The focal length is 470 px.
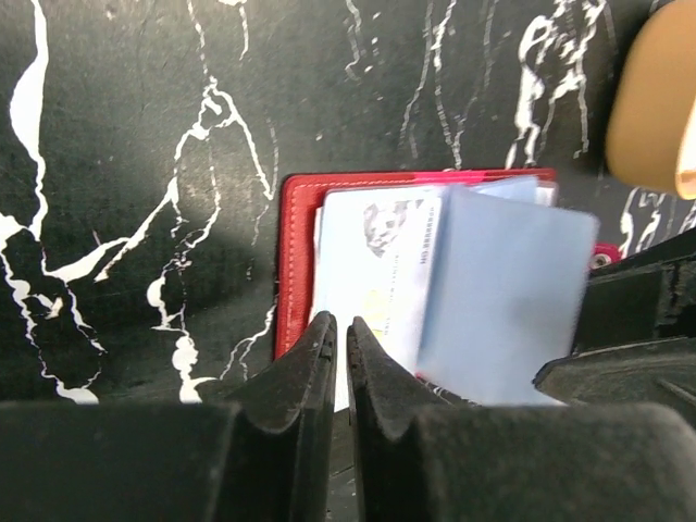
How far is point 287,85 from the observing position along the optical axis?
147 mm

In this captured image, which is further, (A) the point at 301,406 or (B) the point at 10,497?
(A) the point at 301,406

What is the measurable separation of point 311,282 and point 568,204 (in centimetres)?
17.5

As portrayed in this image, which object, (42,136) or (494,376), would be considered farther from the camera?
(494,376)

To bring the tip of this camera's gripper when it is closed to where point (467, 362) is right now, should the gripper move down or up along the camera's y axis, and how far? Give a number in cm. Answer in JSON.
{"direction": "down", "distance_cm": 2.6}

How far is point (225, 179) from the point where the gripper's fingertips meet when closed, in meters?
0.057

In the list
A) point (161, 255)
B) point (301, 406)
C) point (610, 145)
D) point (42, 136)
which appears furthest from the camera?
point (610, 145)

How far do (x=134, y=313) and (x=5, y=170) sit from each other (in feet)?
0.171

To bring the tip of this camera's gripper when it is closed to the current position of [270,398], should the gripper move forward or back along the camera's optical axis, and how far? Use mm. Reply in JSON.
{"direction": "back", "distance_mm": 70}

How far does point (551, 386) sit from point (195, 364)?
12.2cm

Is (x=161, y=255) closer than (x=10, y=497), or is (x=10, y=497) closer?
(x=10, y=497)

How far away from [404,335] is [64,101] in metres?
0.156

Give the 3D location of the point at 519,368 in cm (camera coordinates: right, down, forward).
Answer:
(7.1, 4.4, 19.3)

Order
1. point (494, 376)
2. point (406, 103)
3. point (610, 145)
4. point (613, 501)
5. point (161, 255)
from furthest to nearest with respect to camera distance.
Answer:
point (610, 145) → point (494, 376) → point (406, 103) → point (161, 255) → point (613, 501)

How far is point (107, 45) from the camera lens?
0.116 metres

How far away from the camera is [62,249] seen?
4.97 inches

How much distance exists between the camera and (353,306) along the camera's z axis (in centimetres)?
18.7

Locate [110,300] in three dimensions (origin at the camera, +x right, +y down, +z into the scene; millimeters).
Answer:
(-70, 12, 138)

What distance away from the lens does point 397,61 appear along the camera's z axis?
0.168 meters

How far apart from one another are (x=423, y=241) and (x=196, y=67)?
0.112 meters

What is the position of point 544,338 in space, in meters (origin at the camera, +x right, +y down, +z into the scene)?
(0.077, 0.031, 0.184)

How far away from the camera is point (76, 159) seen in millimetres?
121

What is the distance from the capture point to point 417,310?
21.4cm

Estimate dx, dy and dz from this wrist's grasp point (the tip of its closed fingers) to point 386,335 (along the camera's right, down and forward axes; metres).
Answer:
(0.020, 0.014, 0.058)

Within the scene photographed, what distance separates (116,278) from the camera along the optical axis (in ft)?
0.451

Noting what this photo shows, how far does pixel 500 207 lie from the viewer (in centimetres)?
18.8

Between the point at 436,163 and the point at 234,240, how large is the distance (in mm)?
92
